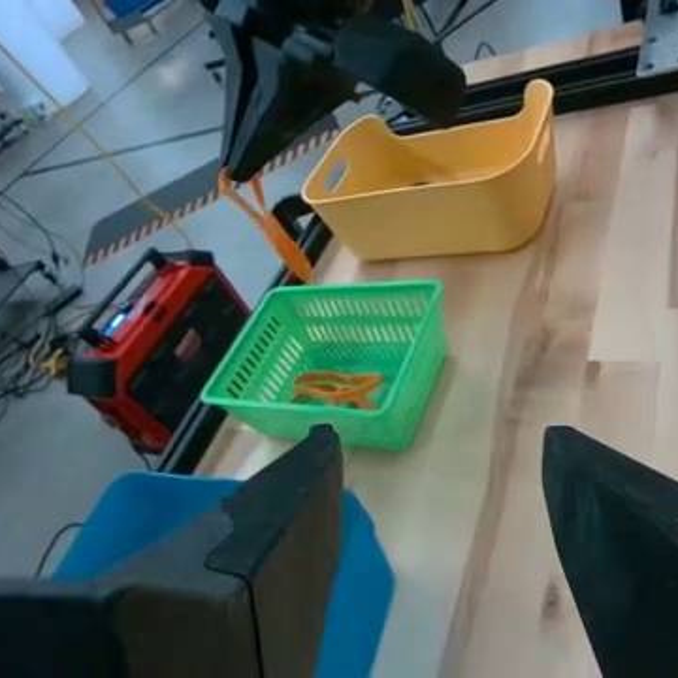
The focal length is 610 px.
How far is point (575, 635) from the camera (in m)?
0.28
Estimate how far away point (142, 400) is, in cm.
160.3
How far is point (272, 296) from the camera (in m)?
0.47
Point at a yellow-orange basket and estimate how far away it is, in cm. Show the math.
Position in the image: (428, 194)
Edge pixels: (316, 209), (555, 157)
Size in pixels = √((555 − 316)² + (209 − 157)²) = 245 px
True size ≈ 19.6 cm
Depth = focal length × true size ÷ size in pixels = 610 × 19.6 ÷ 245 = 48.8 cm
